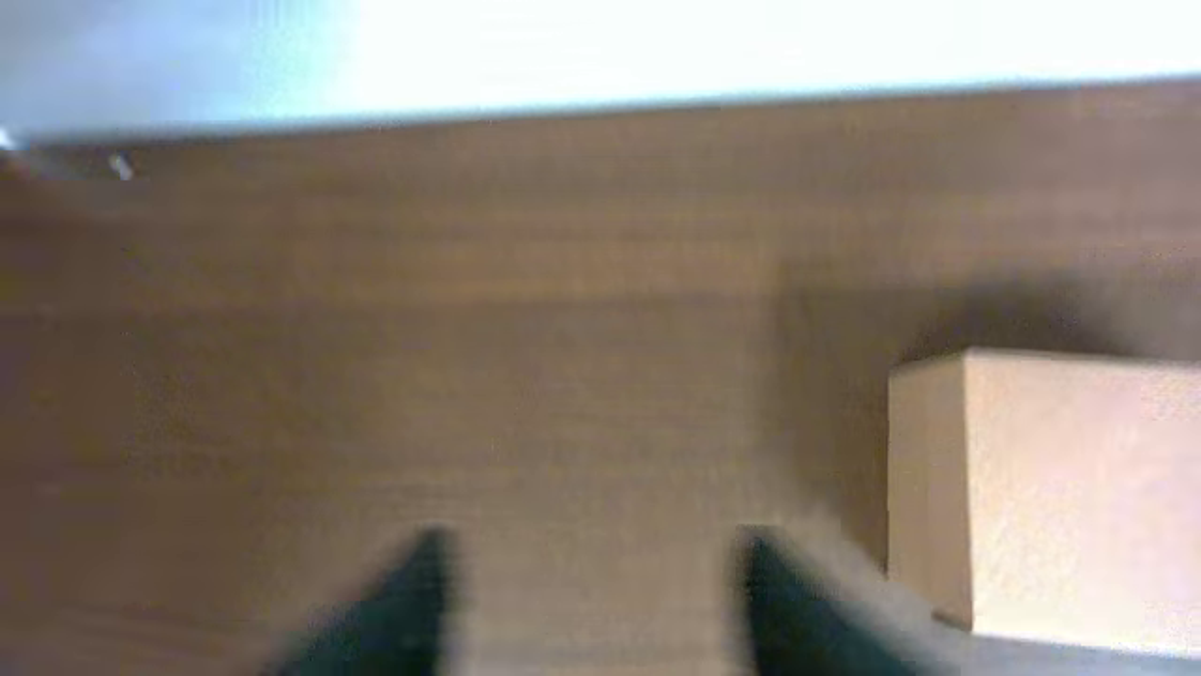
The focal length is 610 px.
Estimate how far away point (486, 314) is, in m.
0.441
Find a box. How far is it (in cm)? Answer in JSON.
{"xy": [1070, 498], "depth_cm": 29.7}
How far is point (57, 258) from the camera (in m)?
0.472
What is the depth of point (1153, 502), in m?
0.295
